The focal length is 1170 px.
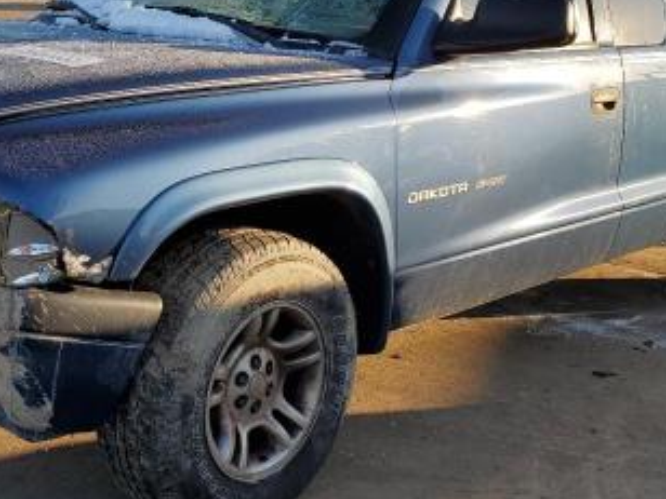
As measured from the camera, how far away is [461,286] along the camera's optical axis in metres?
3.84

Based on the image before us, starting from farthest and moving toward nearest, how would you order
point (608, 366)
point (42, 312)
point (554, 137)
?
point (608, 366)
point (554, 137)
point (42, 312)

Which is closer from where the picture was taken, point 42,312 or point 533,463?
point 42,312

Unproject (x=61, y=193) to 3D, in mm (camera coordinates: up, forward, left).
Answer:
(125, 2552, 601)

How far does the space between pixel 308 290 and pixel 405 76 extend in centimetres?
75

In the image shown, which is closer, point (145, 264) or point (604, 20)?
point (145, 264)

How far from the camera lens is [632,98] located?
4.47 metres

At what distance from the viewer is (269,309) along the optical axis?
3.07m

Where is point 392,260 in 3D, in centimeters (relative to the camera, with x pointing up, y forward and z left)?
(-3, 347, -17)

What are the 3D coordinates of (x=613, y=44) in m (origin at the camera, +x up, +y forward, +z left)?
(0.76, 4.47, -1.04)

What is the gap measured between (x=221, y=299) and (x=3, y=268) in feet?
1.87

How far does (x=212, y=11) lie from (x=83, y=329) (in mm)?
1618

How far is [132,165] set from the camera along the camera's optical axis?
269 centimetres

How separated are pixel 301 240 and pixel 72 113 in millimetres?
857

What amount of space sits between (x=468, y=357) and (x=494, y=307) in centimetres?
80

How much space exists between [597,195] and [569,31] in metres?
0.94

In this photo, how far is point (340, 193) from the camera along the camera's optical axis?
128 inches

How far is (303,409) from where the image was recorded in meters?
3.32

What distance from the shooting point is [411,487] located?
3560mm

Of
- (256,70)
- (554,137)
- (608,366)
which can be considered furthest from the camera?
(608,366)

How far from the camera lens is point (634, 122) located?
451 centimetres

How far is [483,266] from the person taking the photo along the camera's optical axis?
3877 millimetres

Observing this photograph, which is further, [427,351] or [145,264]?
[427,351]
